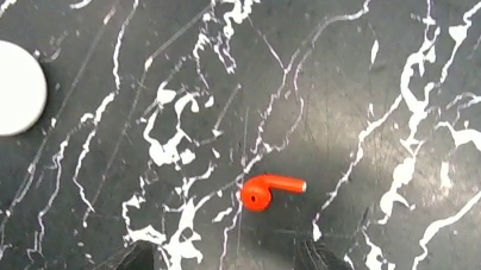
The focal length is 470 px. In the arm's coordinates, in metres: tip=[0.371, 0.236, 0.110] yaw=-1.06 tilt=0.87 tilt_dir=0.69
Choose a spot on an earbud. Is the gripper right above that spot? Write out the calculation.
Earbud: at (256, 189)
Where the gripper would land: (265, 224)
Error right in the picture: about -0.004 m
Error up in the picture: about 0.018 m
Picture right, in the arm's axes = (cos(yaw), sin(yaw)) = (cos(-1.06), sin(-1.06)) = (0.489, -0.872)
Picture up, in the arm's axes = (-sin(yaw), cos(yaw)) = (0.872, 0.489)
Move = error right * picture right + error up * picture up = -0.004 * (0.489, -0.872) + 0.018 * (0.872, 0.489) = (0.014, 0.012) m
New position = tip + move = (0.371, 0.236) + (0.014, 0.012) = (0.385, 0.248) m
Length of the move = sqrt(0.014^2 + 0.012^2) = 0.018 m
Lined up (within 0.02 m)? 0.018 < 0.02, so yes
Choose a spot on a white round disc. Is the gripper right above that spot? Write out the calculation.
White round disc: at (0, 82)
Where the gripper would land: (265, 224)
Error right in the picture: about -0.141 m
Error up in the picture: about 0.074 m
Picture right, in the arm's axes = (cos(yaw), sin(yaw)) = (cos(-1.06), sin(-1.06)) = (0.489, -0.872)
Picture up, in the arm's axes = (-sin(yaw), cos(yaw)) = (0.872, 0.489)
Move = error right * picture right + error up * picture up = -0.141 * (0.489, -0.872) + 0.074 * (0.872, 0.489) = (-0.004, 0.159) m
New position = tip + move = (0.371, 0.236) + (-0.004, 0.159) = (0.367, 0.395) m
Length of the move = sqrt((-0.004)^2 + 0.159^2) = 0.159 m
Lined up (within 0.02 m)? 0.159 >= 0.02, so no
